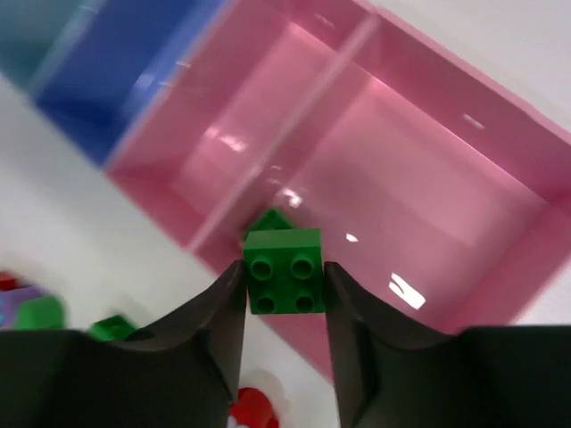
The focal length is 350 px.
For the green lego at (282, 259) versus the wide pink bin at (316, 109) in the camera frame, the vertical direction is down.
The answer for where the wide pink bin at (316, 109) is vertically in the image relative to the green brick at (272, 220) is up.
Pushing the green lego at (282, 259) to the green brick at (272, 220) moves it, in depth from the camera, farther
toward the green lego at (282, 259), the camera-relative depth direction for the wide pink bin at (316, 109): closer
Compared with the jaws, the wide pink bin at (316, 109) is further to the right in the image.
